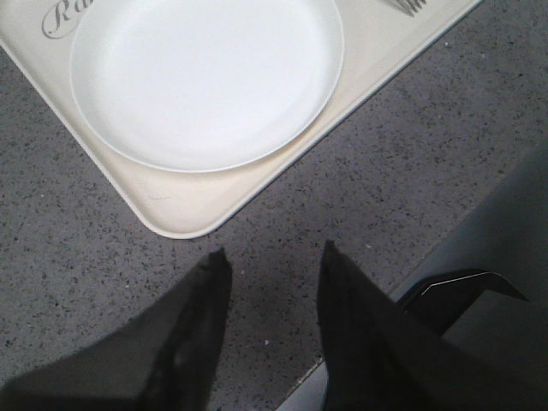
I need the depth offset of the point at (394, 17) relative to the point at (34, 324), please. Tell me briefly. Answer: The point at (394, 17) is 5.5 cm farther back.
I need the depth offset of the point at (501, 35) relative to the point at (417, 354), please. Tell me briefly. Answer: The point at (501, 35) is 22.1 cm farther back.
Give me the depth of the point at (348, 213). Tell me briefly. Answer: It's about 25.7 cm away.
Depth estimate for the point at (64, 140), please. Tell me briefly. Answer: It's 29.2 cm away.
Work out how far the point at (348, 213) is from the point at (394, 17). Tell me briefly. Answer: Somewhere around 15.1 cm.
